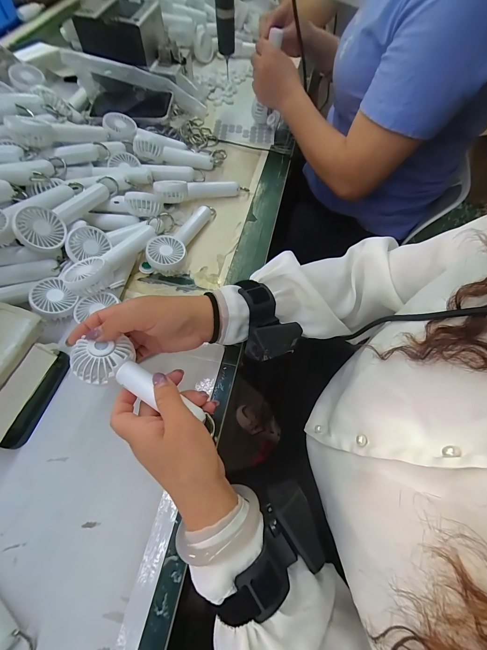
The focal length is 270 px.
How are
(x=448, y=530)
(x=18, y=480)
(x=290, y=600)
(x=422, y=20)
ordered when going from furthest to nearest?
(x=422, y=20) → (x=18, y=480) → (x=290, y=600) → (x=448, y=530)

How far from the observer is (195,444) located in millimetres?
213

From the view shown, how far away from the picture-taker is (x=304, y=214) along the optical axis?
719mm

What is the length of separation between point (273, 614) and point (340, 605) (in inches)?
3.86

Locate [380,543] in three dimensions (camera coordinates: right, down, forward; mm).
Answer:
(91, 144, 180)

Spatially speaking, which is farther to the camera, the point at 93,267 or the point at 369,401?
the point at 93,267

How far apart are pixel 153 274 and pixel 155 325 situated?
0.577ft

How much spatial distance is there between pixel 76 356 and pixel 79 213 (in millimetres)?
262

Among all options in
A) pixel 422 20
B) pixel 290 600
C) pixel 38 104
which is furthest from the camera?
pixel 38 104

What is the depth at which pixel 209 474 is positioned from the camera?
0.211m

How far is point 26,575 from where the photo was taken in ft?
0.847

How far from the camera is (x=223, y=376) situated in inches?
14.02

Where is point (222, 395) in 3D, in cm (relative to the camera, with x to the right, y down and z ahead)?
(-2.6, 9.0, 34.5)

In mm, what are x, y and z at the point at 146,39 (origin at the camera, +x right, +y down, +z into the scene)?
(-190, -555, 531)

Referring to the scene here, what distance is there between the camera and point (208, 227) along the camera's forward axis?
47.3cm

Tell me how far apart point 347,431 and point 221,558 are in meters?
0.146

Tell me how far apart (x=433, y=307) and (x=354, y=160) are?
0.332m

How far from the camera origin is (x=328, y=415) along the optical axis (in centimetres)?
31.5

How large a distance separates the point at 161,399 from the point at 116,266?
22.9 centimetres

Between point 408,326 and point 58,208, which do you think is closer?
point 408,326

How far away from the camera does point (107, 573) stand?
0.860 ft

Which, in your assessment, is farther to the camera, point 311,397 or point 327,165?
point 311,397

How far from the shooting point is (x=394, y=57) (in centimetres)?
36.7
